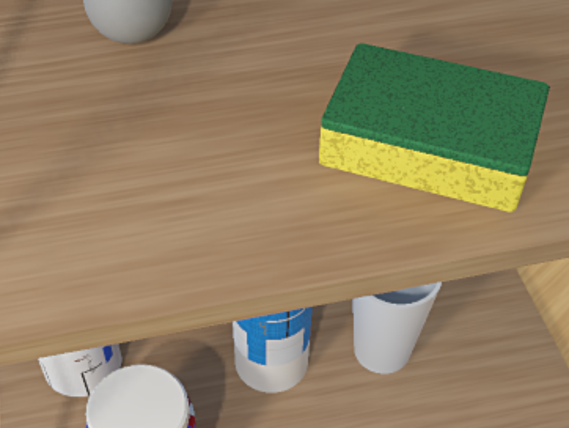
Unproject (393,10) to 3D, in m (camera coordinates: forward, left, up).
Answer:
(0.521, -0.064, 0.120)

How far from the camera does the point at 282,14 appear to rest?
1.696ft

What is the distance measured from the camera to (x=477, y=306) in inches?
29.05

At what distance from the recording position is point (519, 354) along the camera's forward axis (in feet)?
2.314

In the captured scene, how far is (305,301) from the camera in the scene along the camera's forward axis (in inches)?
15.27

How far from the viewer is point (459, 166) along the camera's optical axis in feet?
1.317

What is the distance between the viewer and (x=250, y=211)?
1.350 ft

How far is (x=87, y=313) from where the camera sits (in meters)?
0.369

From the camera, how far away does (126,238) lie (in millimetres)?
399

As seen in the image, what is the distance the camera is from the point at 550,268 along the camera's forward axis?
2.579 feet
